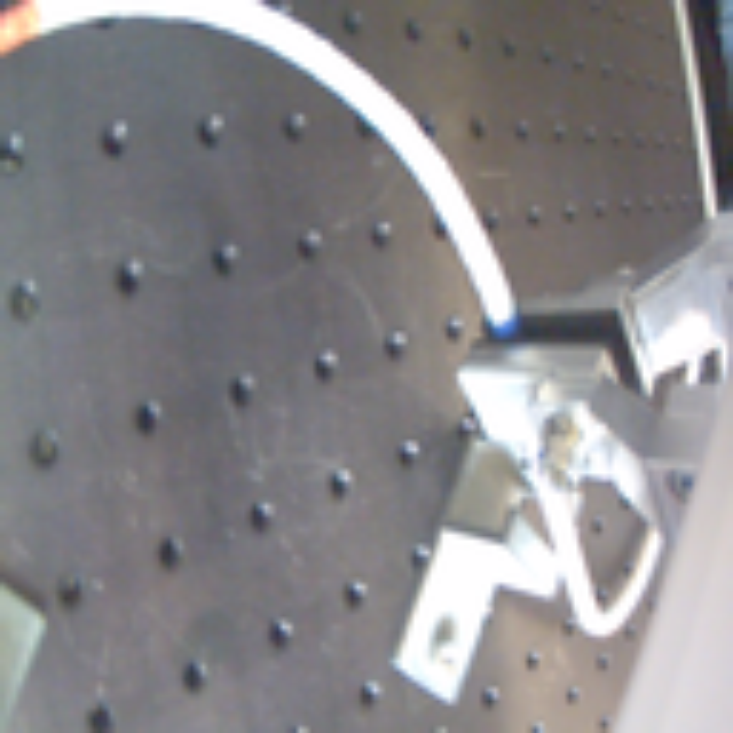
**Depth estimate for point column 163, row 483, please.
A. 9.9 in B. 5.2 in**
B

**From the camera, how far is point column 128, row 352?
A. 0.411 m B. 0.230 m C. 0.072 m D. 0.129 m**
D

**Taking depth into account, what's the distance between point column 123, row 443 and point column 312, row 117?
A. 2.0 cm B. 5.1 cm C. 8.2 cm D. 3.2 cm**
C

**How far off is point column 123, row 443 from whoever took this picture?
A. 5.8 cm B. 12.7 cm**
B

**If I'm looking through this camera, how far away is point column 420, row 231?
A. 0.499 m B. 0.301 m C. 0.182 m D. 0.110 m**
C

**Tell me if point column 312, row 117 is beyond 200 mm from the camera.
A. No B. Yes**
A

